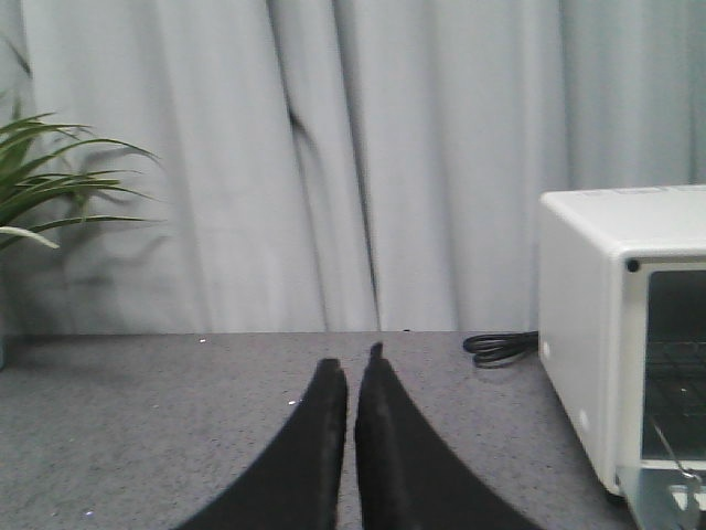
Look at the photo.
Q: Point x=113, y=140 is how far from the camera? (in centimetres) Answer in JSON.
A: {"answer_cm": 72.0}
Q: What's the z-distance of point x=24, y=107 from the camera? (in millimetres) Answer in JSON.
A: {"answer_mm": 739}
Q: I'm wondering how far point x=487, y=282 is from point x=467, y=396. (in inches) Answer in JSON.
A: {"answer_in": 7.5}
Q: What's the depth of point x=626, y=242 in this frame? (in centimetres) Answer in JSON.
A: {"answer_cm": 34.5}
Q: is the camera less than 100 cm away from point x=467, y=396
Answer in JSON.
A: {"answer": true}
